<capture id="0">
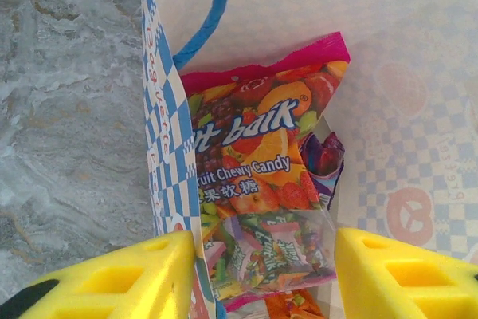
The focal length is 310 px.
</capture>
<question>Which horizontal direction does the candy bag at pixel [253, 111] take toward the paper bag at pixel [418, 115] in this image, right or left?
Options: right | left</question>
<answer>right</answer>
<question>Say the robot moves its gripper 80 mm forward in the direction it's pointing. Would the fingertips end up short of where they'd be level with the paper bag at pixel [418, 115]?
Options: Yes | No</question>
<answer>Yes</answer>
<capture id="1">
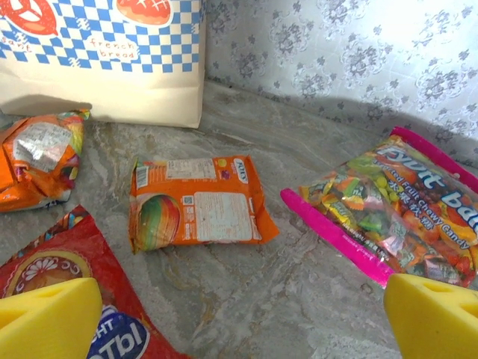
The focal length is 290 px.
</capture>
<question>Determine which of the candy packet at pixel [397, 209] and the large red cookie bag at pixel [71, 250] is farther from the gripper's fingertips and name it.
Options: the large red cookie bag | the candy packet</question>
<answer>the candy packet</answer>
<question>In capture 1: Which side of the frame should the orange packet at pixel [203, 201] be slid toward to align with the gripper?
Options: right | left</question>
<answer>right</answer>
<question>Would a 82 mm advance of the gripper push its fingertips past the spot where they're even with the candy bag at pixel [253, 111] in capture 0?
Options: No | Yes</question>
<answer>No</answer>
